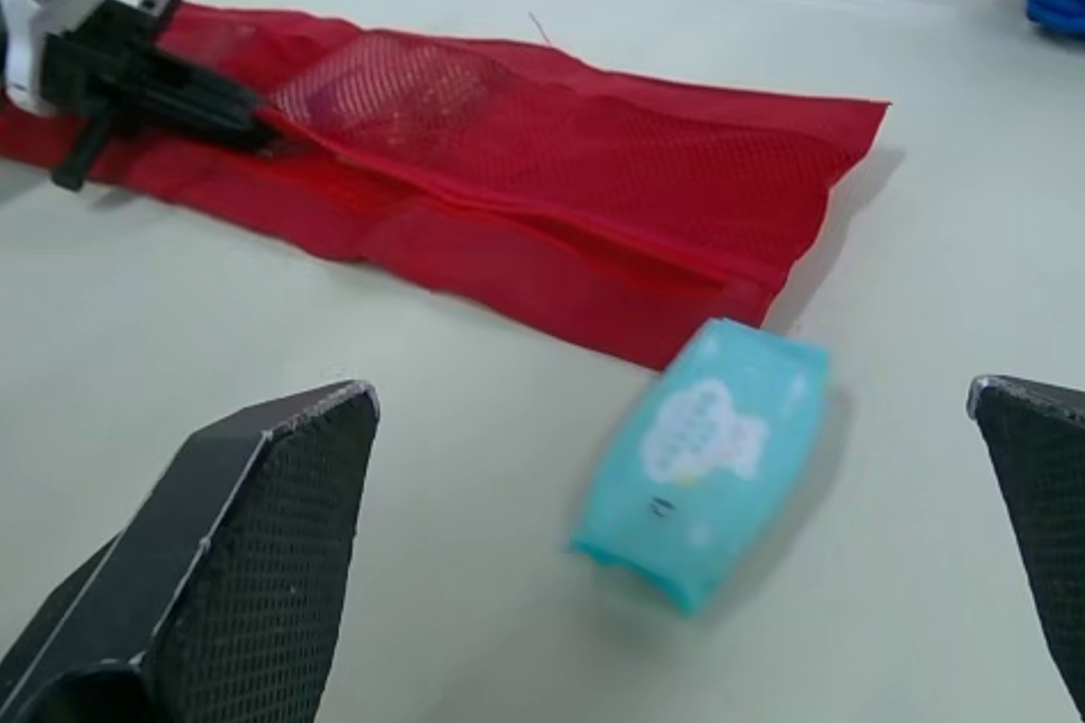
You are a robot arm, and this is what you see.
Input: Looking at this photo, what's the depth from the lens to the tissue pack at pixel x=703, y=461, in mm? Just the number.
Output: 250
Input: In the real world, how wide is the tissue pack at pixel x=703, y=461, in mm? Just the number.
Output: 52
